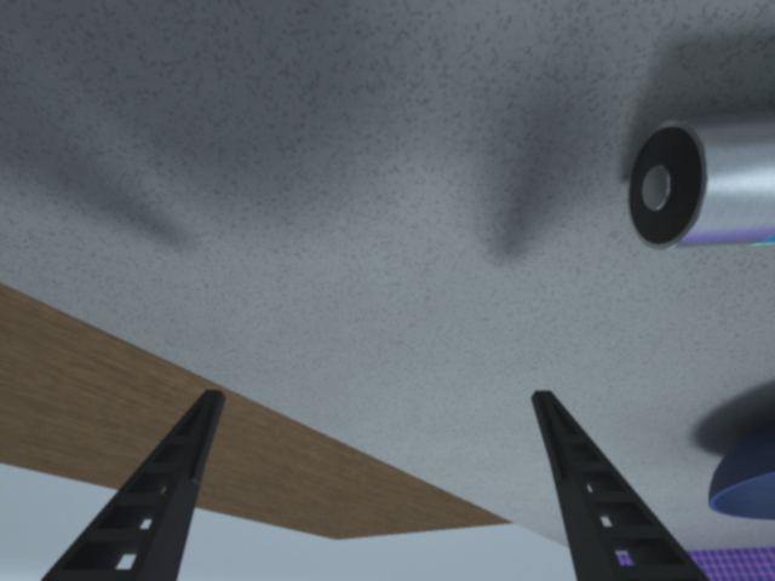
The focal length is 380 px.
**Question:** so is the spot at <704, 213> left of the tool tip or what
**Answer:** no

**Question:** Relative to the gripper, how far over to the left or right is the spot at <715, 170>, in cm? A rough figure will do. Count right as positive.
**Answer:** +7

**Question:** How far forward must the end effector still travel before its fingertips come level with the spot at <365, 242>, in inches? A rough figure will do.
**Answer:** 2

